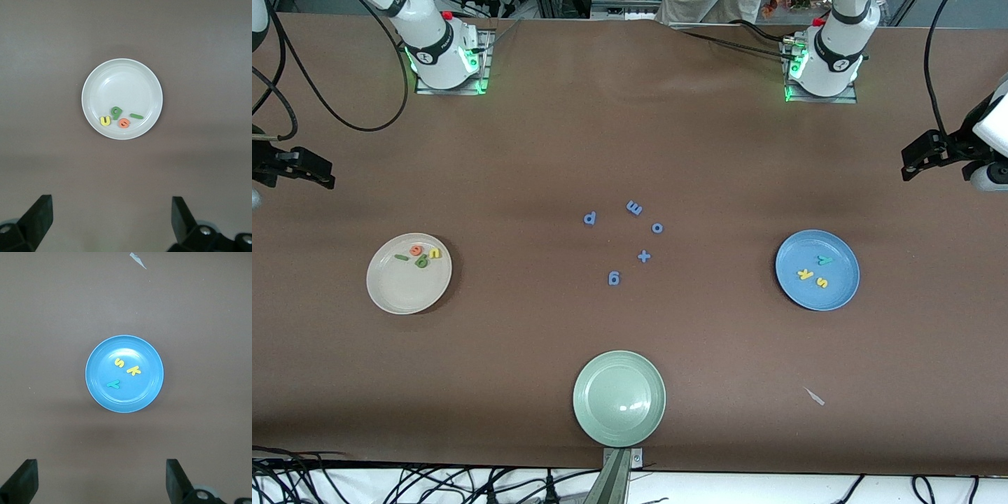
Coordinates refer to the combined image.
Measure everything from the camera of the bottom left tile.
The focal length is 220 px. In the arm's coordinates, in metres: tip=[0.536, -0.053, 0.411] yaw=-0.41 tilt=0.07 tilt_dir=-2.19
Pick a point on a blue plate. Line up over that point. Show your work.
Blue plate: pixel (103, 396)
Where the gripper would land: (114, 380)
Offset right in the image ≈ -0.029 m
Offset up in the image ≈ -0.040 m
Image right, in the arm's axes = (cos(yaw), sin(yaw)) = (cos(-0.41), sin(-0.41)) = (0.917, -0.399)
Image up, in the arm's axes = (-sin(yaw), cos(yaw)) = (0.399, 0.917)
Move = offset right × image right + offset up × image up = -0.029 × (0.917, -0.399) + (-0.040) × (0.399, 0.917) = (-0.043, -0.025) m
Goal = tip + move = (0.536, -0.053) + (-0.043, -0.025) = (0.493, -0.078) m
Length of the move = √((-0.043)² + (-0.025)²) = 0.050 m
Lined up to begin with (within 0.02 m)? 0.050 ≥ 0.02, so no
